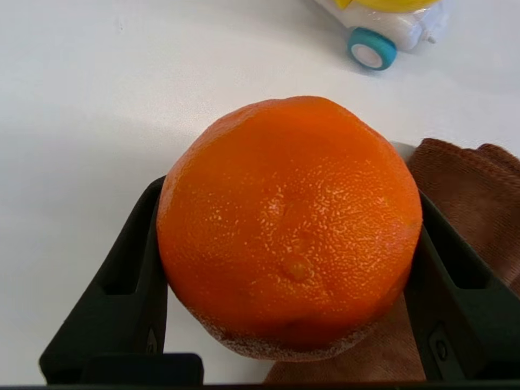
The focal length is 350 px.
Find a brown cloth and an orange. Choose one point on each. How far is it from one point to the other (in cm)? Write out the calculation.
Brown cloth: pixel (489, 206), depth ≈ 15.2 cm
Orange: pixel (289, 227), depth ≈ 7.3 cm
Difference in the image plane ≈ 9.5 cm
Depth difference = 15.2 − 7.3 = 7.9 cm
Straight-line distance = √(difference in the image plane² + depth difference²) = √(9.5² + 7.9²) = 12.4 cm
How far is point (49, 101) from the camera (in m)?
0.17
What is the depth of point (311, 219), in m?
0.07
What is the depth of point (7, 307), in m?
0.18
